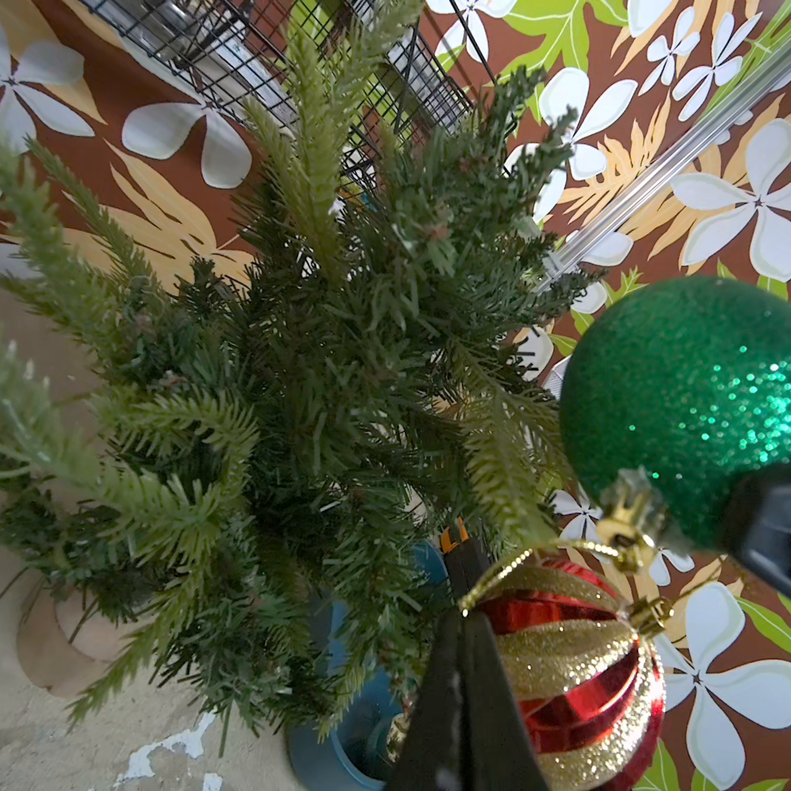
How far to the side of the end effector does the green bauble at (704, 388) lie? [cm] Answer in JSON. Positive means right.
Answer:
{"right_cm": 4.4}
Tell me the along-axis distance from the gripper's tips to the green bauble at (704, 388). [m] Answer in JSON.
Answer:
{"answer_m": 0.009}
